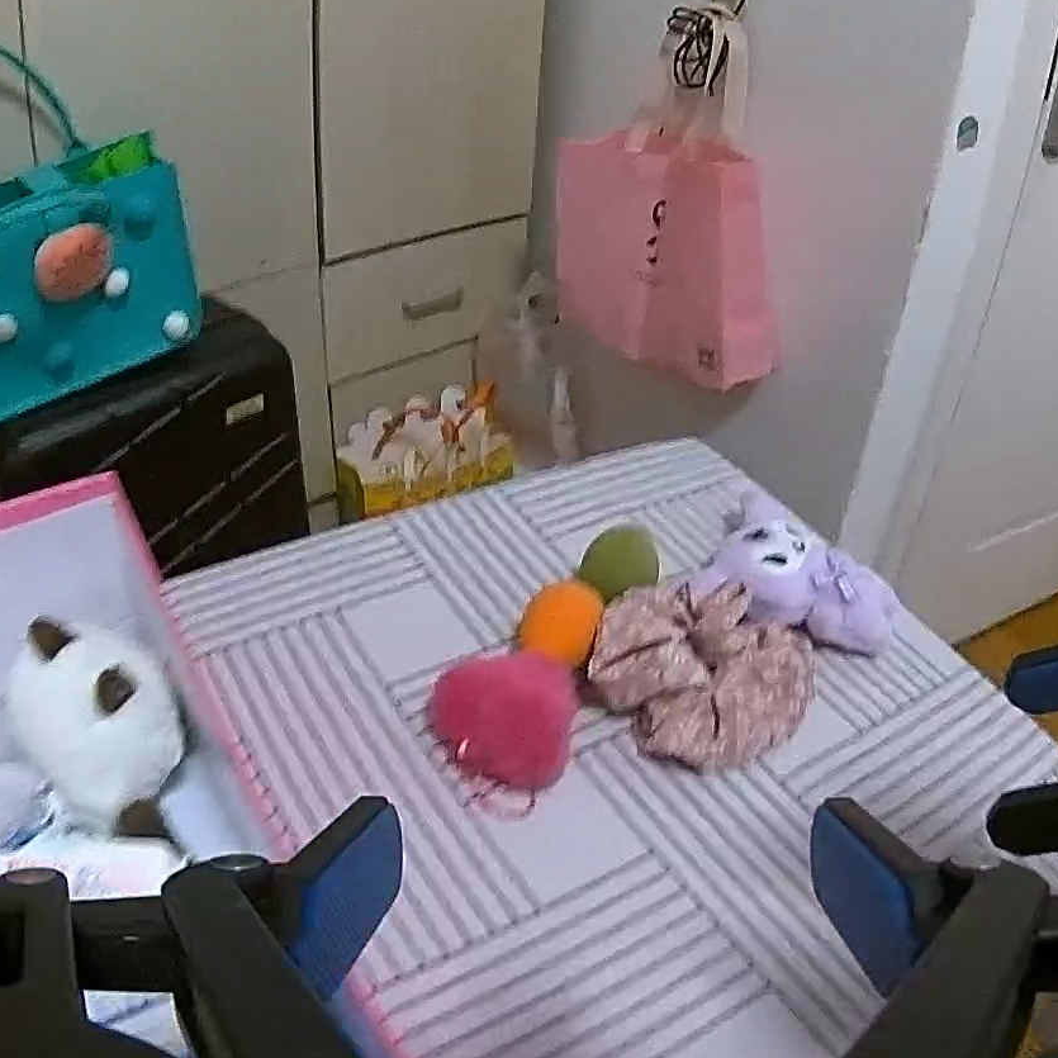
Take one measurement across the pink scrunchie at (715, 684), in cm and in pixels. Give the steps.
True span ≈ 7.8 cm
Edges: (696, 597), (704, 769)
Span in pixels = √((704 − 696)² + (769 − 597)²) = 172 px
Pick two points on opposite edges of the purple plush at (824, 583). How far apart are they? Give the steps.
True span ≈ 9.4 cm
Edges: (723, 543), (894, 612)
Span in pixels = √((894 − 723)² + (612 − 543)²) = 184 px
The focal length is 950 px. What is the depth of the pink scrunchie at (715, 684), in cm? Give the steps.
Distance from the camera = focal length × true span ÷ span in pixels = 950 × 7.8 ÷ 172 = 43.1 cm
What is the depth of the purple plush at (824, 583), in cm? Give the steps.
Distance from the camera = focal length × true span ÷ span in pixels = 950 × 9.4 ÷ 184 = 48.5 cm
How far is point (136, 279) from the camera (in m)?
0.781
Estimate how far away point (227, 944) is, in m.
0.081
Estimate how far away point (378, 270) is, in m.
1.181
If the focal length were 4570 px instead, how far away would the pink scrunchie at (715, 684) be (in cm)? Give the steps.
Distance from the camera = focal length × true span ÷ span in pixels = 4570 × 7.8 ÷ 172 = 207.2 cm
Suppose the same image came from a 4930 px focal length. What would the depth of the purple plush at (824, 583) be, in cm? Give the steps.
Distance from the camera = focal length × true span ÷ span in pixels = 4930 × 9.4 ÷ 184 = 251.9 cm
